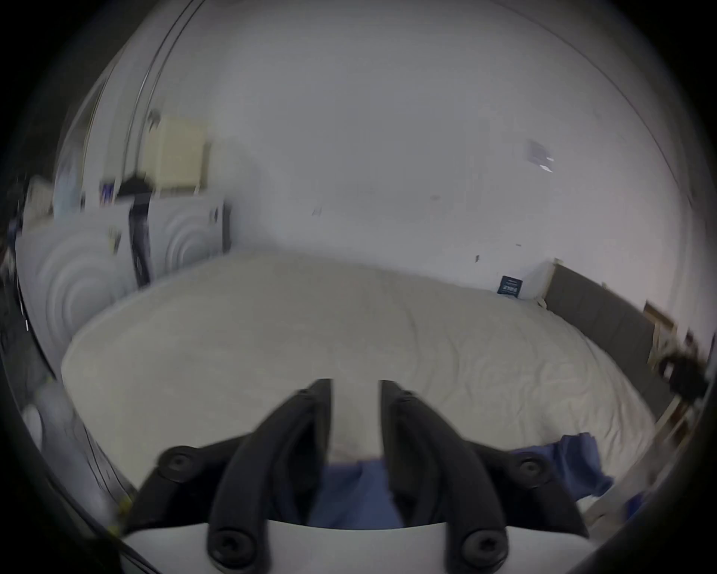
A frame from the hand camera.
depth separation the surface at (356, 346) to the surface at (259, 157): 56.6 cm
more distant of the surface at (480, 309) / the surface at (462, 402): The surface at (480, 309)
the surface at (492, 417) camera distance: 33.6 cm
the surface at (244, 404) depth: 29.5 cm
